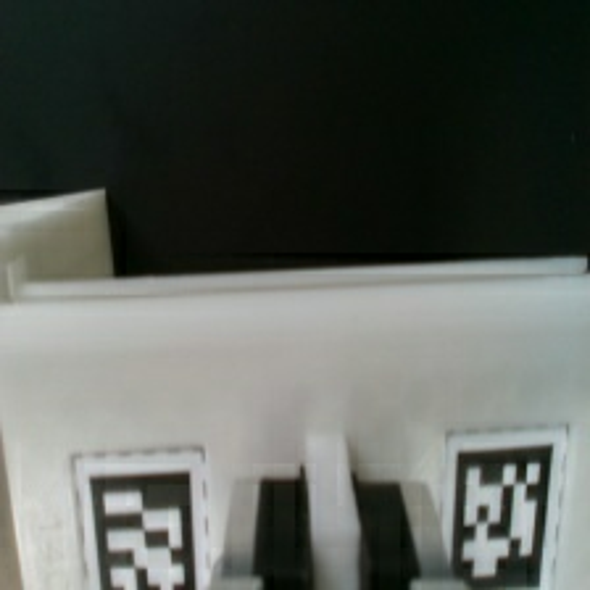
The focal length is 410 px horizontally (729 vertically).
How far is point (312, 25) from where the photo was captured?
0.433ft

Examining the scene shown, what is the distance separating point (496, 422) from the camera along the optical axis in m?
0.11

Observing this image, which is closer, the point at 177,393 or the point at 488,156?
the point at 177,393

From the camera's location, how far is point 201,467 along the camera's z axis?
114 millimetres

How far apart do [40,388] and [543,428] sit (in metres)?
0.14

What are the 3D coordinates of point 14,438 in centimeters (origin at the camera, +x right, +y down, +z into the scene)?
(-7.6, 2.2, 11.1)

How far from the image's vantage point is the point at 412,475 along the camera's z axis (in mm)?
116

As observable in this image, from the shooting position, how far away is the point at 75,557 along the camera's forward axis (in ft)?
0.39

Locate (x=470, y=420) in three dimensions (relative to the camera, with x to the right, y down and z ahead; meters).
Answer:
(0.046, 0.020, 0.114)

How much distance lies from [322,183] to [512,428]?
0.228ft

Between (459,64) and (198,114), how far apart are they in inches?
3.34

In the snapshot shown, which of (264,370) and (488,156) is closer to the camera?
(264,370)

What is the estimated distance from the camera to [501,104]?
0.453 ft

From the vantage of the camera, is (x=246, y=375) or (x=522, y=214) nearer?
(x=246, y=375)

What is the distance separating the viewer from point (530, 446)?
11.5cm

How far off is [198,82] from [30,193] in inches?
2.28

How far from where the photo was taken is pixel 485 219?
0.14 metres

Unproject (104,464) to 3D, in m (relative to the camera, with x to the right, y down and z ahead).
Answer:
(-0.053, 0.027, 0.113)

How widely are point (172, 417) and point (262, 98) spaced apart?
0.06 m

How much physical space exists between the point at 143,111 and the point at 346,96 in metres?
0.07

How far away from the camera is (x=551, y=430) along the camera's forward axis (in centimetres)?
11.5
